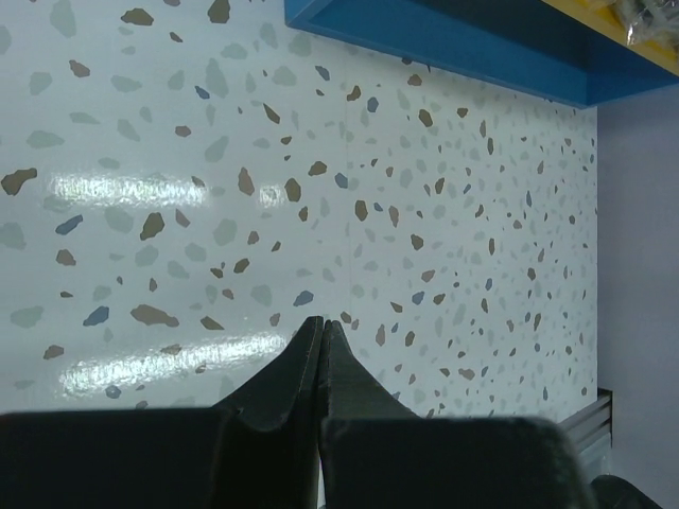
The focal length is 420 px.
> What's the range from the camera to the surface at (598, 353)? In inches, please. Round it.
27 inches
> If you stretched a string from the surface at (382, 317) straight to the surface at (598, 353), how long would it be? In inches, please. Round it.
20 inches
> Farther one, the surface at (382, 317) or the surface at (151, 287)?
The surface at (382, 317)
